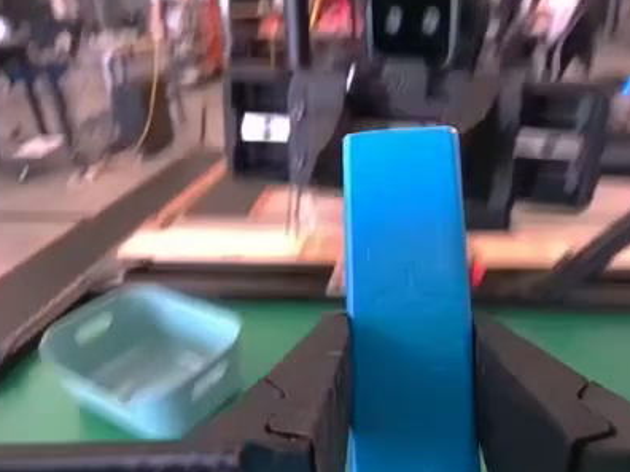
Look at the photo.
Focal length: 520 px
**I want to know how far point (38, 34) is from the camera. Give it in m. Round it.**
About 4.65 m

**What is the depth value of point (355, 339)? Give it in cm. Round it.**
About 10 cm

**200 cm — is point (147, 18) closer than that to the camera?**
No

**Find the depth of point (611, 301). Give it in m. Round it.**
About 0.52 m

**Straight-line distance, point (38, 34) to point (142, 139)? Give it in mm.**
About 1180 mm

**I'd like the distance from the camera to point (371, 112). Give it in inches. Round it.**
About 10 in

